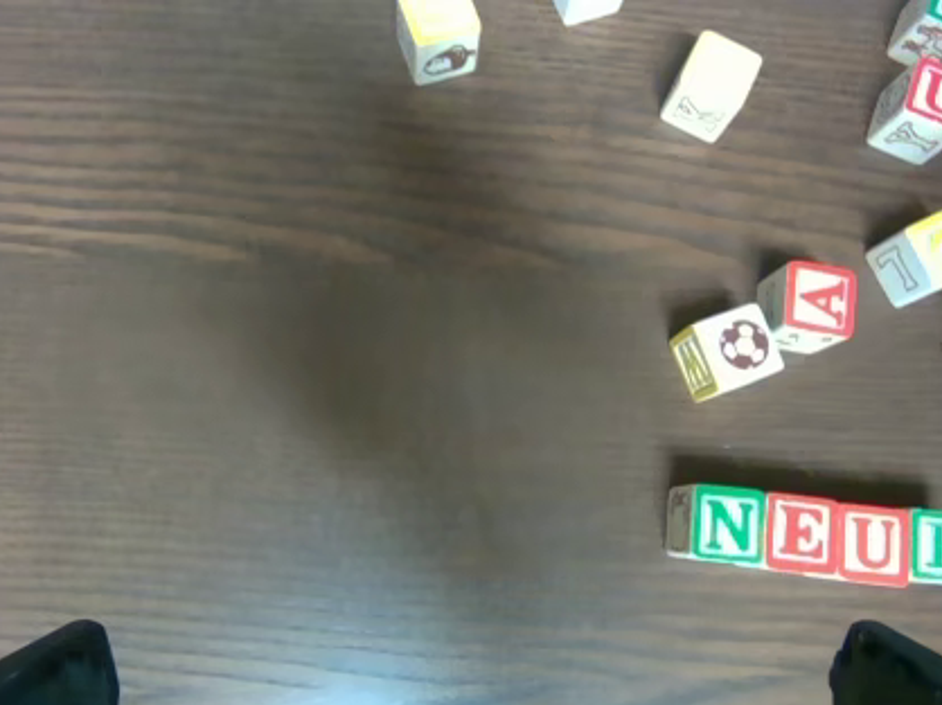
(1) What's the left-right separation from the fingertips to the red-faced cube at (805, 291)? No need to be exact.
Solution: 14 centimeters right
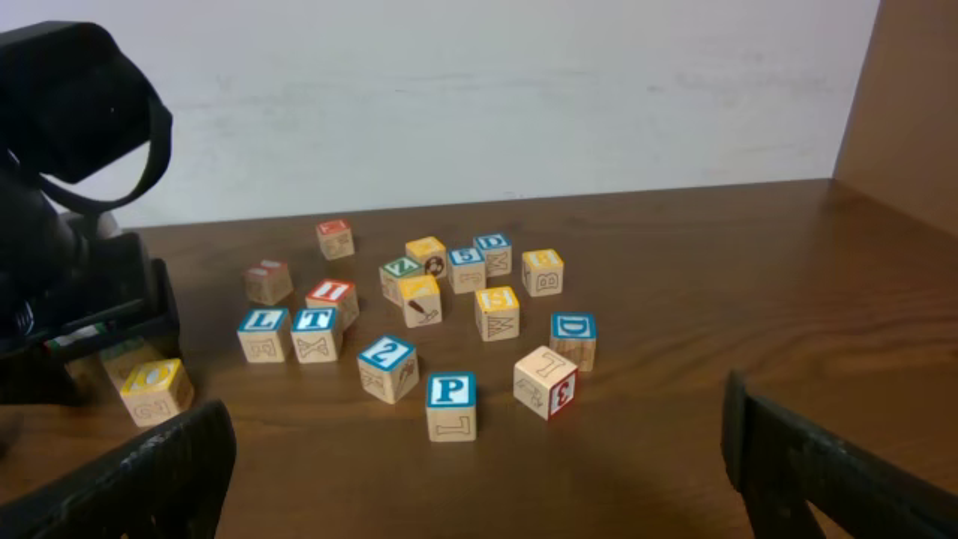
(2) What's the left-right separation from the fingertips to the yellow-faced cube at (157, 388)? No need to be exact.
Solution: 20 centimeters left
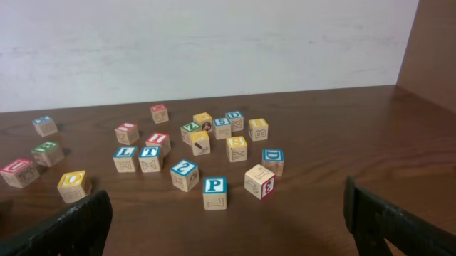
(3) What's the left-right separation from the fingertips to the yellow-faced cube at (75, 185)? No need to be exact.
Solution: 20 centimeters left
